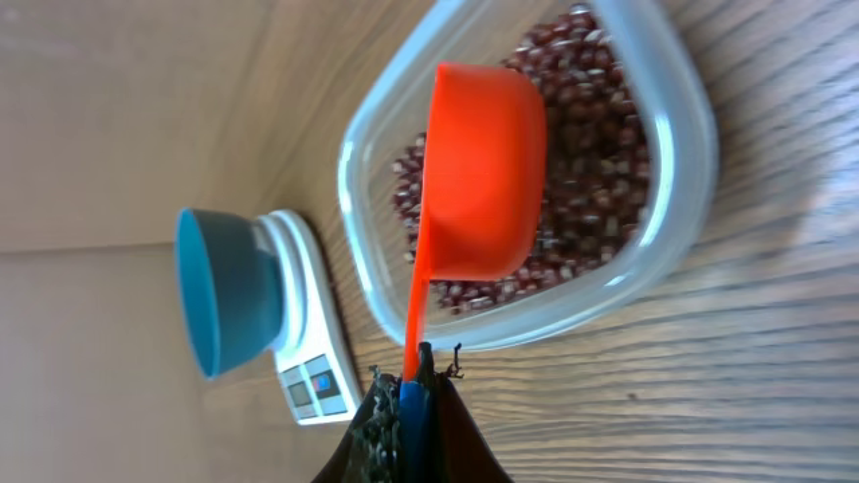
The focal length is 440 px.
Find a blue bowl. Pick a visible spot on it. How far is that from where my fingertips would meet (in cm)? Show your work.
Where the fingertips would meet: at (425, 399), depth ≈ 9.5 cm
Blue bowl: at (228, 273), depth ≈ 35.3 cm
Ahead = object depth − fingertip depth = 35.3 − 9.5 = 25.8 cm
Right of the fingertips ≈ -16.0 cm
Down from the fingertips ≈ -0.8 cm
Distance = √(ahead² + right² + down²) = √(25.8² + (-16.0)² + (-0.8)²) = 30.4 cm
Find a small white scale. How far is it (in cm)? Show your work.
Position in the image: (320, 388)
Opposite edges: (271, 212), (329, 421)
Size in pixels = √((329 − 271)² + (421 − 212)²) = 217 px
True size ≈ 21.1 cm
Distance from the camera = focal length × true size ÷ size in pixels = 440 × 21.1 ÷ 217 = 42.8 cm
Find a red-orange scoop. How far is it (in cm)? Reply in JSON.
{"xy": [485, 154], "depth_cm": 10.2}
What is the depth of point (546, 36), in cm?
16.0
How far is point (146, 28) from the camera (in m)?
0.47
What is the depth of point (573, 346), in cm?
21.2
